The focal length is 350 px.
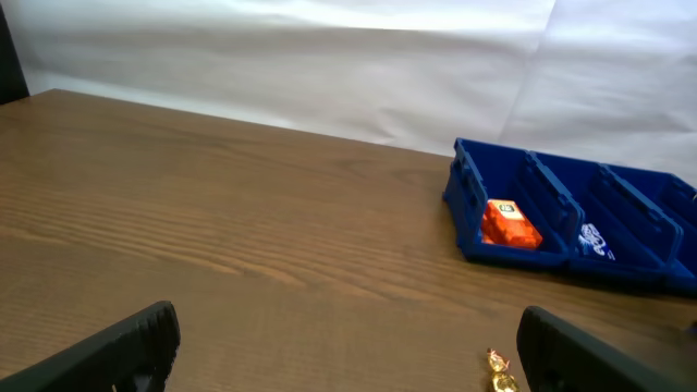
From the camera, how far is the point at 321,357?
0.872 feet

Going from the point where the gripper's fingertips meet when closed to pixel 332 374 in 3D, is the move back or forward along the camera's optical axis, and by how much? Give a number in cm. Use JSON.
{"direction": "forward", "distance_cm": 15.9}

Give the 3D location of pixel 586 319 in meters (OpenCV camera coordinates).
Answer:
(0.235, 0.117, 0.334)

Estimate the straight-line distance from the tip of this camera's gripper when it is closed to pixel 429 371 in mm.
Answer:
207

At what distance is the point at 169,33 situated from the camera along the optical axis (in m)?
0.56

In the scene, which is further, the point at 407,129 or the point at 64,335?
the point at 407,129

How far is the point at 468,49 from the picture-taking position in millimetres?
519

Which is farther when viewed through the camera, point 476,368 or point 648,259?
point 648,259

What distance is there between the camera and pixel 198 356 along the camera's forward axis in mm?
253

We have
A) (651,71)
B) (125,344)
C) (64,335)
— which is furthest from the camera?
(651,71)

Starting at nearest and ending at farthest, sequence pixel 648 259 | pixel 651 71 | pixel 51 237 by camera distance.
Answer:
pixel 51 237 < pixel 648 259 < pixel 651 71

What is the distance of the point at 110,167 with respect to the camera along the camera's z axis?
44.5 cm

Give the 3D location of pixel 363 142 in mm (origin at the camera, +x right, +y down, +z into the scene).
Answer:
(39, -96, 618)

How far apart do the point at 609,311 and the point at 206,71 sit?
63.8 cm

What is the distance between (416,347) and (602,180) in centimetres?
35.0

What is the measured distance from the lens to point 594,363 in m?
0.07

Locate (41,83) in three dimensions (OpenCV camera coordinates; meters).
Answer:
(-0.546, -0.208, 0.639)

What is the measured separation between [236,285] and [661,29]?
0.64 meters

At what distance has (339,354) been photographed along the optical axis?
269 mm

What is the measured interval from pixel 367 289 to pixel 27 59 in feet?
2.38

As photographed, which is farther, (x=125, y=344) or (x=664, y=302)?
(x=664, y=302)

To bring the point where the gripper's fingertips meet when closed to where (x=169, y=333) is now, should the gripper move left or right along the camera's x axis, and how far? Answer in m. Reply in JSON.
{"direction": "left", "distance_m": 0.047}

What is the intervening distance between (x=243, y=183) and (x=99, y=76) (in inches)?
15.54

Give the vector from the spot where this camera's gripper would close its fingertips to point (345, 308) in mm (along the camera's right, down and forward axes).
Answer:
(4, 62, 211)

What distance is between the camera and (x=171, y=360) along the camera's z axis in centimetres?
9.8

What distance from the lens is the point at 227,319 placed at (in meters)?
0.28

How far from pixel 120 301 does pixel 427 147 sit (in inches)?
19.39
